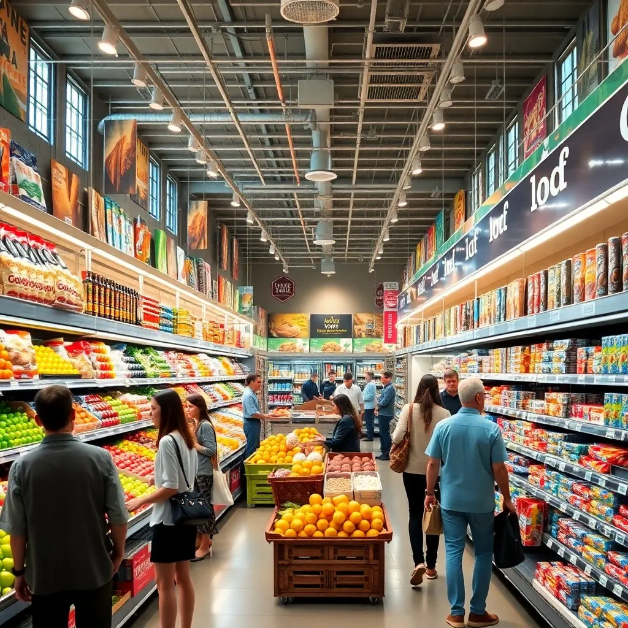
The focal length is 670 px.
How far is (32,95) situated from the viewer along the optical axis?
8945 mm

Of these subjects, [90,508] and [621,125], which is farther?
[621,125]

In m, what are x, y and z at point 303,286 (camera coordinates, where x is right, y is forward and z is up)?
(-0.42, 25.95, 1.08)

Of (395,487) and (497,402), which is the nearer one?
(497,402)

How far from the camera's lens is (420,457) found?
585cm

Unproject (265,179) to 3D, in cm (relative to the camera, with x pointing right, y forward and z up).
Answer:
(-116, 1616, 325)

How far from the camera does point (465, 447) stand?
4.64 metres

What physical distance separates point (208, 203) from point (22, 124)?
33.4 feet

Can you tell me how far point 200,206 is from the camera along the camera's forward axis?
1281 cm

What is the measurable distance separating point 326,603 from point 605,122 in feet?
13.5

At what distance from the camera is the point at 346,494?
6.13 m

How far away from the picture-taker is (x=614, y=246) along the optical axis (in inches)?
160

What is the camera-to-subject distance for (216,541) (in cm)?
739

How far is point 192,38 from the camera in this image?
30.3 feet

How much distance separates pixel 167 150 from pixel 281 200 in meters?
4.96

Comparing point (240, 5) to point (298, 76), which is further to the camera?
point (298, 76)

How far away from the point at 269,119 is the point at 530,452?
748cm

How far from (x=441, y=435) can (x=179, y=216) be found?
12.5 m

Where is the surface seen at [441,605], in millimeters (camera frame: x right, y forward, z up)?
(1016, 5336, -2328)

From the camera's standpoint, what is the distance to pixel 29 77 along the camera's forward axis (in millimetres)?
8859

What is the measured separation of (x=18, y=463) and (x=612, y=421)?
330 centimetres

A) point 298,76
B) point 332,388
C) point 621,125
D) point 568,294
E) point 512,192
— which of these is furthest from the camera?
point 332,388

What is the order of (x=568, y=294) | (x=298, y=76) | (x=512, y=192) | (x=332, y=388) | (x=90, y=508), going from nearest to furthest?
(x=90, y=508), (x=568, y=294), (x=512, y=192), (x=298, y=76), (x=332, y=388)
